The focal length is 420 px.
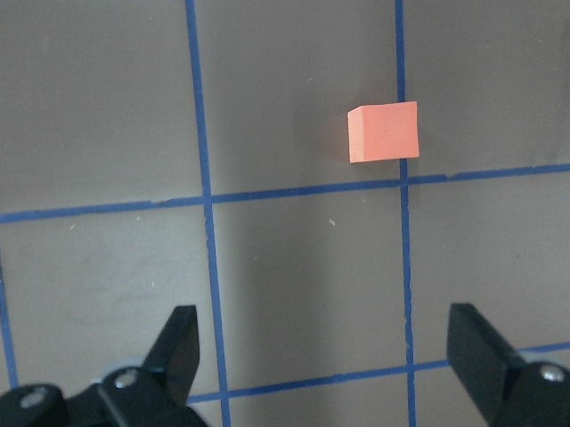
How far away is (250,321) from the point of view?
51.4 centimetres

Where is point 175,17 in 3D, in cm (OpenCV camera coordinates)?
(-13.0, -21.7, 46.3)

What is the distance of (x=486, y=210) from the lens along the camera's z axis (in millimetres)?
534

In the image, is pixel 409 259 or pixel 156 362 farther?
pixel 409 259

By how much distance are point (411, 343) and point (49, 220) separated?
0.47 m

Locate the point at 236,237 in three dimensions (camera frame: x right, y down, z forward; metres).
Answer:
(-0.067, 0.030, 0.500)

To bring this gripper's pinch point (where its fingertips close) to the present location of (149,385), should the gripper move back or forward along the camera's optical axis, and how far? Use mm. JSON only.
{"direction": "back", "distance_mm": 61}

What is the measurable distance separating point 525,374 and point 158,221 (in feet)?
1.45

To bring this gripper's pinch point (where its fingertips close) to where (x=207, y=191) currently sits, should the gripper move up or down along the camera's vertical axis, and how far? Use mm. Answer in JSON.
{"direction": "up", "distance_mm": 63}

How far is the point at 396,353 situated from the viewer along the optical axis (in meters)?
0.54

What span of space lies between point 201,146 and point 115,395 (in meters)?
0.41

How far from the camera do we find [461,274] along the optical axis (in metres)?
0.54

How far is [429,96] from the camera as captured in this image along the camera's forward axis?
50.7 centimetres

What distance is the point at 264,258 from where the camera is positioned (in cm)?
50.7

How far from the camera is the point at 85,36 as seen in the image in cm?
45.5

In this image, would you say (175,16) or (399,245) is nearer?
(175,16)

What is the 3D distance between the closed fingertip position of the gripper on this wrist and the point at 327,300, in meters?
0.37

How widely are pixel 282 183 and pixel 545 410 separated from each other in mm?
426

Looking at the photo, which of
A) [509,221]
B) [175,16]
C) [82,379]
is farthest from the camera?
[509,221]

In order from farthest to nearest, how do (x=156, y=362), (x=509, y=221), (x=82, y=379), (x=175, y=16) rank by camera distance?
1. (x=509, y=221)
2. (x=82, y=379)
3. (x=175, y=16)
4. (x=156, y=362)

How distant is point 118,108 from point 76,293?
22.1 cm

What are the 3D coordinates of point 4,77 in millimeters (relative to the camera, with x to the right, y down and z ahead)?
(-313, -146, 451)

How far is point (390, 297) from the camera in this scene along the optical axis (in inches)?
20.94

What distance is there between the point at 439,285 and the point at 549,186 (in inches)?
7.61

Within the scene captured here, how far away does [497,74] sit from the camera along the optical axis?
1.682ft

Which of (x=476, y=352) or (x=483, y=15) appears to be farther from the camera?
(x=483, y=15)

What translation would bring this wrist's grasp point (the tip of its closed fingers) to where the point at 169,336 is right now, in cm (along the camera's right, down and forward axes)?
(-4.7, -0.2, -3.8)
